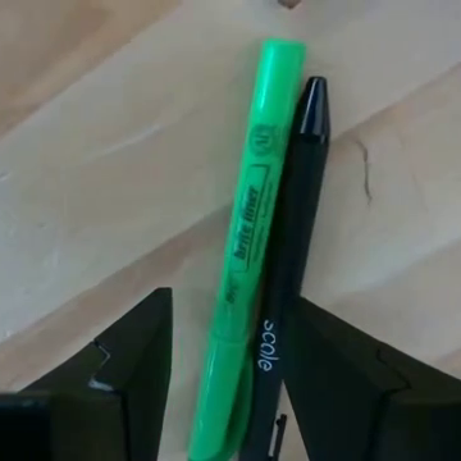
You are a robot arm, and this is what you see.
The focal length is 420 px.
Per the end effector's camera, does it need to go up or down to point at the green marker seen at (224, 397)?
Down

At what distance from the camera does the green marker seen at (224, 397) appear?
Approximately 4.6 inches

